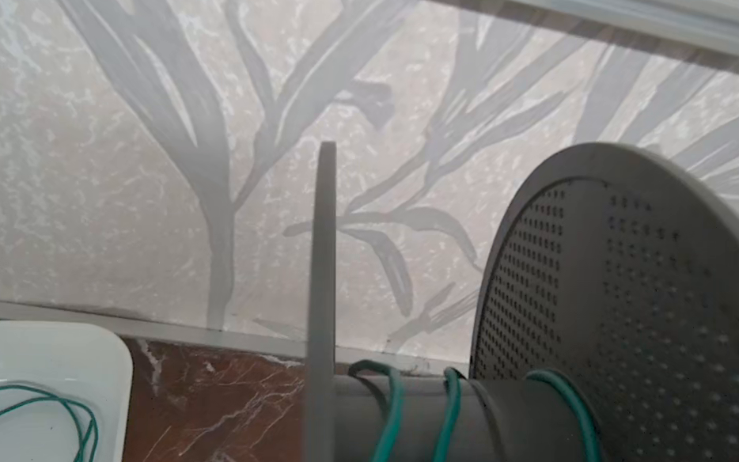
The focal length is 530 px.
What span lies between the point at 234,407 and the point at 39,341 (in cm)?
18.3

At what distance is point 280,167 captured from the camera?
18.54 inches

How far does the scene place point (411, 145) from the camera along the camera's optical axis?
0.47 meters

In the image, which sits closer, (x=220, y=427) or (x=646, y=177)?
(x=646, y=177)

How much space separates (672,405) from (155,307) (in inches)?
21.42

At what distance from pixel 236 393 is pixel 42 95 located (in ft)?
0.99

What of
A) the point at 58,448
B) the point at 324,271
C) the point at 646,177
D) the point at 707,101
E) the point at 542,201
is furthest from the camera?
the point at 707,101

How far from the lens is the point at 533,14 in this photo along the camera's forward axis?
414 mm

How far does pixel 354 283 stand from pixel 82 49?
320 millimetres

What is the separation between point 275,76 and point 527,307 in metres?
0.32

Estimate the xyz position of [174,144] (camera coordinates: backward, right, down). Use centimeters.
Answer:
(-44.8, -16.9, -6.9)

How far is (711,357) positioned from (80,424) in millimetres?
486

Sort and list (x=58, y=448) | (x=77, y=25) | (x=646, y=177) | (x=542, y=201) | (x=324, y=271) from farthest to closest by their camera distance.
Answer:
(x=58, y=448), (x=77, y=25), (x=542, y=201), (x=646, y=177), (x=324, y=271)

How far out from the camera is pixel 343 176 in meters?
0.48

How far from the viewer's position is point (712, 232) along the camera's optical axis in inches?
3.58

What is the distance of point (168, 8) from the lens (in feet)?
1.25

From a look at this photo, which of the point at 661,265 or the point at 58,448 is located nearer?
the point at 661,265

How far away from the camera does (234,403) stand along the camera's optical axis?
1.650ft

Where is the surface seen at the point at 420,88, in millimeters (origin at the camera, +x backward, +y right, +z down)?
(-441, 38, -106)

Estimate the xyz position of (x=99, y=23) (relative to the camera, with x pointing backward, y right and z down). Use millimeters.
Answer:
(-383, -200, -142)

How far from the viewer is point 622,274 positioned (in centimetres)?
11.5

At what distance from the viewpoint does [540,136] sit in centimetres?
47.8

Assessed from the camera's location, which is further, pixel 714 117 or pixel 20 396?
pixel 714 117
